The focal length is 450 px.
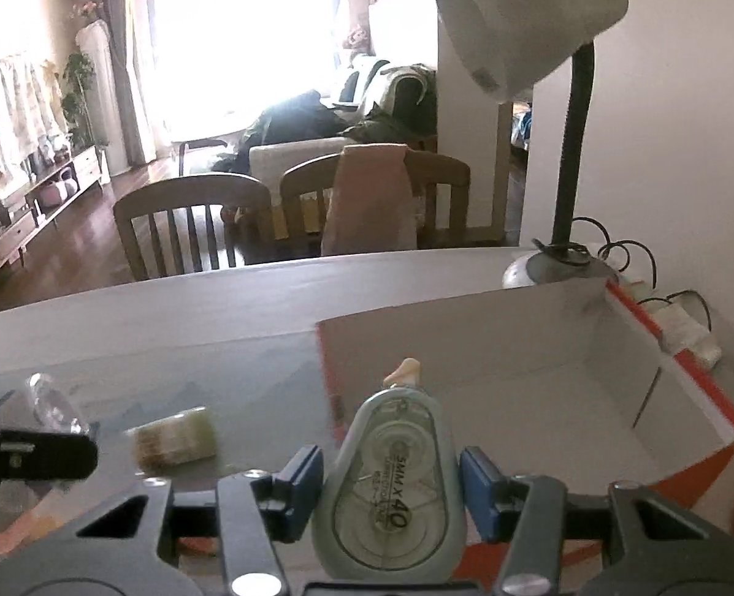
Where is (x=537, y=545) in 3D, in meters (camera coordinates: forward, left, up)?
(0.061, -0.027, -0.039)

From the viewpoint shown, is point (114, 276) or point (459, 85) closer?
point (459, 85)

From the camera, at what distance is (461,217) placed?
1050 millimetres

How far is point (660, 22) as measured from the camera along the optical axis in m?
0.483

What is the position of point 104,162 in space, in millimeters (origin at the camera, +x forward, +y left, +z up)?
(3618, 2438, 1323)

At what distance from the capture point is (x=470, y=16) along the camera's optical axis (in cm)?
34.9

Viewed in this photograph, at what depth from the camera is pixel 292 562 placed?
0.279 meters

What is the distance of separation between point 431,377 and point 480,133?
1.787 metres

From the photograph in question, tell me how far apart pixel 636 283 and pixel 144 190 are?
102.6 cm

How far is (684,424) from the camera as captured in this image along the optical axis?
280mm

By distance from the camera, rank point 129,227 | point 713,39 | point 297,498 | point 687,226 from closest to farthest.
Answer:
point 297,498 → point 713,39 → point 687,226 → point 129,227

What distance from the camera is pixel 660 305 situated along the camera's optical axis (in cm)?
50.0

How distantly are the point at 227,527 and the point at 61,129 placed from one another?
4.298m

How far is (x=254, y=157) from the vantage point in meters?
1.772

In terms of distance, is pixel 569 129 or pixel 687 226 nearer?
pixel 569 129

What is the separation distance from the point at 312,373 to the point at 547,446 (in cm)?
23.4

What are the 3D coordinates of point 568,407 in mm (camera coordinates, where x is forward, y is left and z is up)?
(381, -184, -98)

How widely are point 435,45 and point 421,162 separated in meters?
1.066

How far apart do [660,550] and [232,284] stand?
599mm

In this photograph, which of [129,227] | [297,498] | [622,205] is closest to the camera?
[297,498]

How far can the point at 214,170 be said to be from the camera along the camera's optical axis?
227.9 centimetres

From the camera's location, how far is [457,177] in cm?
99.5

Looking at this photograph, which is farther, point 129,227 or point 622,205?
point 129,227
